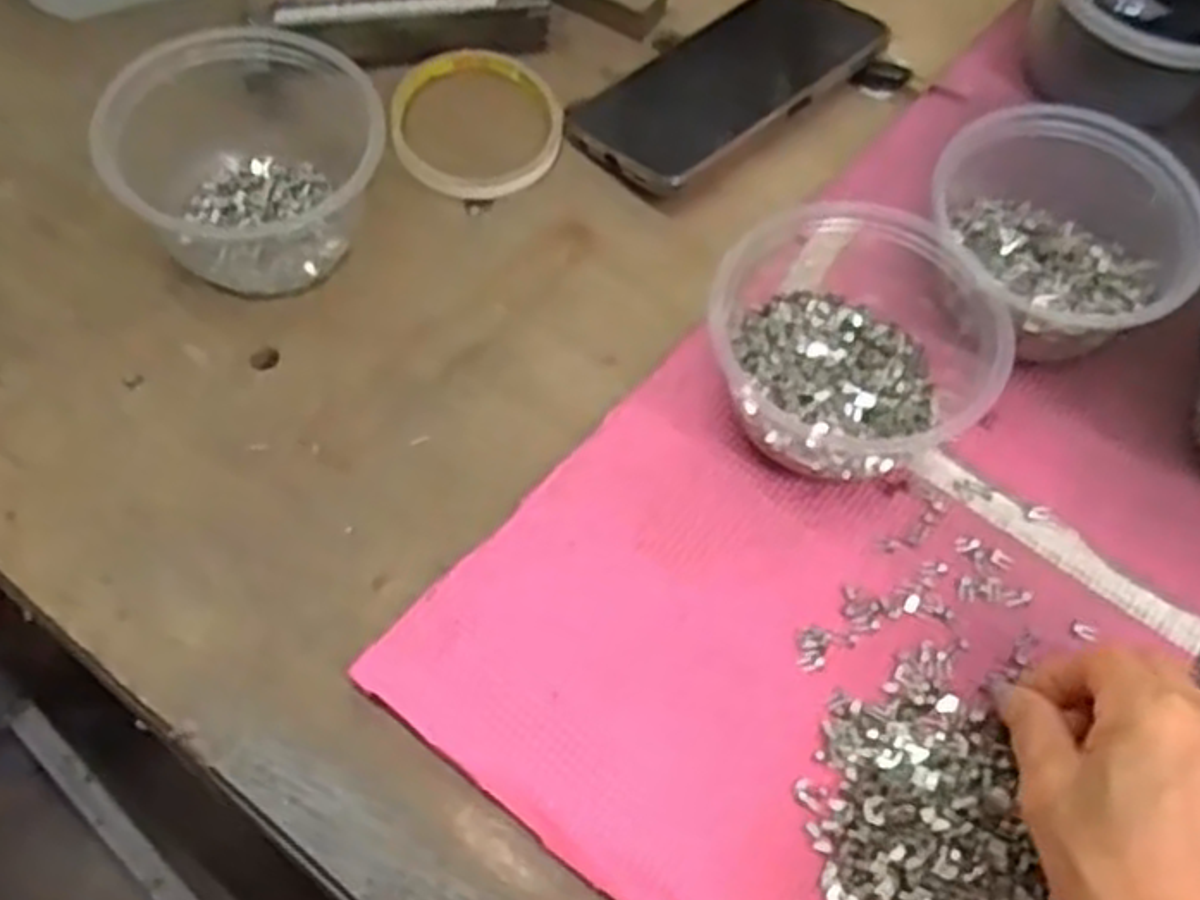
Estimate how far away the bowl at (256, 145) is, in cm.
50.8
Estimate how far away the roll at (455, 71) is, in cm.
56.6
